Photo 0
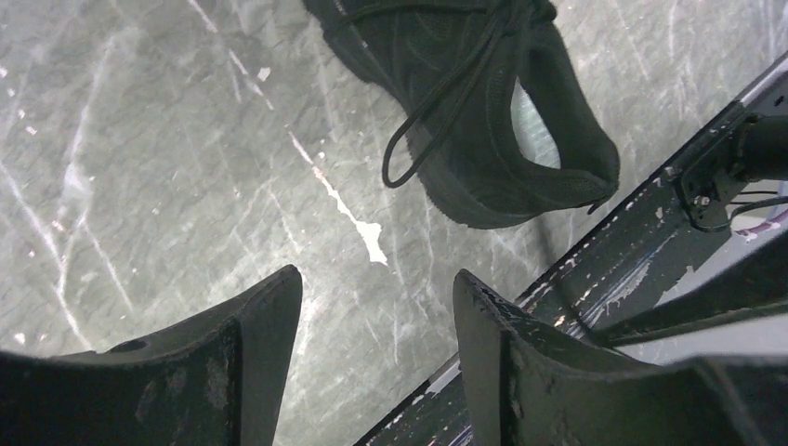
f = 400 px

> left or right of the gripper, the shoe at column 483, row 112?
right
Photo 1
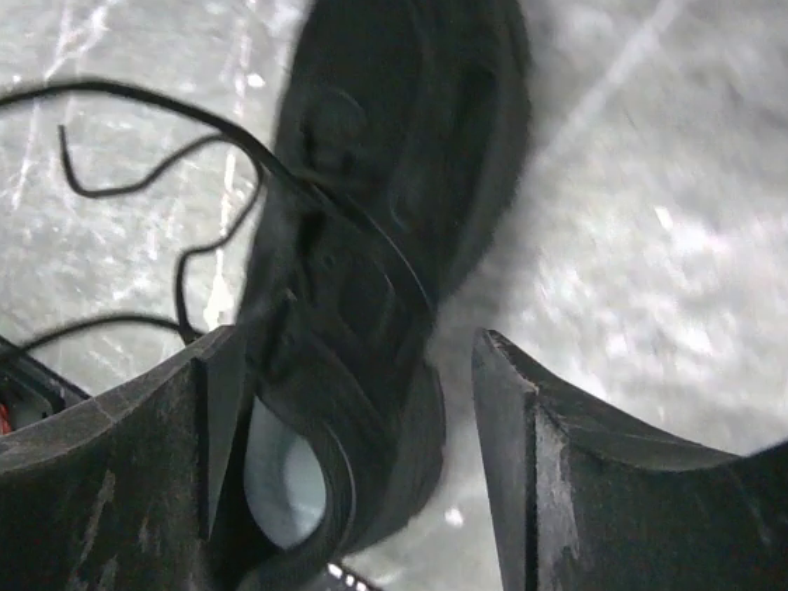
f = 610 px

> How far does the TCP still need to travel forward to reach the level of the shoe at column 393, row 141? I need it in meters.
0.083 m
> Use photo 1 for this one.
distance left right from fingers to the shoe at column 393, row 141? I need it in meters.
right by 0.009 m
